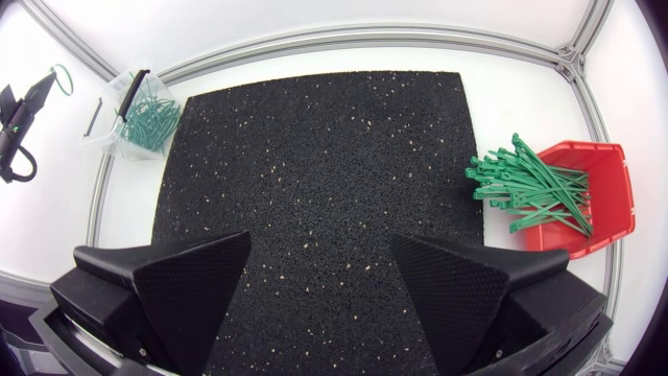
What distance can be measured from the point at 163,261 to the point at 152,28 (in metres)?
0.651

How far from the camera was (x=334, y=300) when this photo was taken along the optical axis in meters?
0.292

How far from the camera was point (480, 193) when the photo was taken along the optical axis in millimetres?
215

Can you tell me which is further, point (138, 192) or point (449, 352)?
point (138, 192)

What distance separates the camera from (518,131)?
0.309 meters

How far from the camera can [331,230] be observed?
324mm

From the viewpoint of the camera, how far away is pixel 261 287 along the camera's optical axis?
31.9 cm

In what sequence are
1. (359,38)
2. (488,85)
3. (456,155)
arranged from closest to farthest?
1. (456,155)
2. (488,85)
3. (359,38)

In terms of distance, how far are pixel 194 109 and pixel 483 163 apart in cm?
55.5

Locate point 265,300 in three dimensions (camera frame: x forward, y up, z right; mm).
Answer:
(311, -184, -87)

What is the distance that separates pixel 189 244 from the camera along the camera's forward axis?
2.93 inches

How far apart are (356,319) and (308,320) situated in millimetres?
67

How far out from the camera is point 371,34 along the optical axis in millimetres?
401

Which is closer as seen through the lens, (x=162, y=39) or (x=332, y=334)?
(x=332, y=334)

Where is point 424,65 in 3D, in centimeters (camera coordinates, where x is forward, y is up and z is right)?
(38.9, 21.1, 19.1)

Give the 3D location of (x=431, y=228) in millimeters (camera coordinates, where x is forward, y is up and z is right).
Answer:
(294, -71, 145)

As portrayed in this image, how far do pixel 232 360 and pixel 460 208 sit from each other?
435 mm

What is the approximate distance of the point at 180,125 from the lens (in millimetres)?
470

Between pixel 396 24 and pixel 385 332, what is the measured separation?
1.764 feet

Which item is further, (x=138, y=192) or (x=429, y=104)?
(x=138, y=192)

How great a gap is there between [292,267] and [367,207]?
0.137m

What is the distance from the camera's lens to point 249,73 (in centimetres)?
48.1

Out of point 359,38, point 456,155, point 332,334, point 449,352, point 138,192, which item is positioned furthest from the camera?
point 138,192
